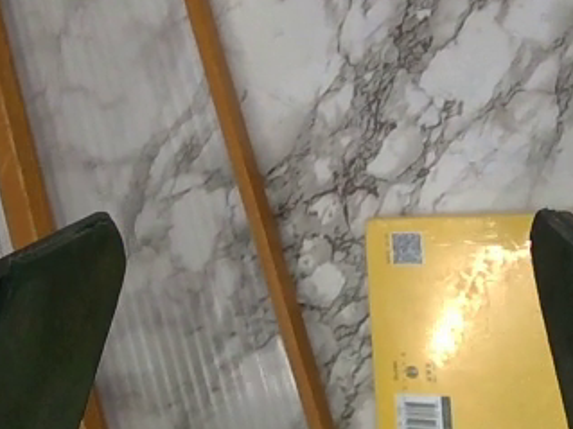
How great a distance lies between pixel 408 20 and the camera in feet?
1.322

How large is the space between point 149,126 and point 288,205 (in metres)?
0.116

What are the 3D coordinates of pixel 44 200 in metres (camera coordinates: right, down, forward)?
(-0.110, -0.007, 0.334)

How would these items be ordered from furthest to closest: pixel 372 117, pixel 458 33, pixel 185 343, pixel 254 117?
pixel 185 343 → pixel 254 117 → pixel 372 117 → pixel 458 33

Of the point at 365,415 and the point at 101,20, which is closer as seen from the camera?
the point at 365,415

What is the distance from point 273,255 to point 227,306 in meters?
0.065

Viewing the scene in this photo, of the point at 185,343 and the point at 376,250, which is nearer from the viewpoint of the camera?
the point at 376,250

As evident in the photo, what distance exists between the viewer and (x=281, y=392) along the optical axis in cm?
46.0

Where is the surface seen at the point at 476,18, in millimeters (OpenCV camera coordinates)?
(108, -112, 385)

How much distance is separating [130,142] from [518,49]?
0.877ft

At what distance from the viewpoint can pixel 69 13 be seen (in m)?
0.510

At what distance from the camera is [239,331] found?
0.470 metres

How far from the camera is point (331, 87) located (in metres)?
0.428

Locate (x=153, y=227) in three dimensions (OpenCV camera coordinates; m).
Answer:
(-0.089, 0.007, 0.492)

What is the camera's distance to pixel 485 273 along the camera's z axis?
1.258 ft

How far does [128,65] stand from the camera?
491 millimetres

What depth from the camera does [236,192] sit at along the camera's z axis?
0.463 metres

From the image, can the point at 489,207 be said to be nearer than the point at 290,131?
Yes

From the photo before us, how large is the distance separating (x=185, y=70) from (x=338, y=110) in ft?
0.371

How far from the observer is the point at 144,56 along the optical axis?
0.485m

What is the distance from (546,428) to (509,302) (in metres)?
0.069

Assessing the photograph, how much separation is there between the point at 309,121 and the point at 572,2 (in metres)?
0.169

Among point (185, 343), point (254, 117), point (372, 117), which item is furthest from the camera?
point (185, 343)
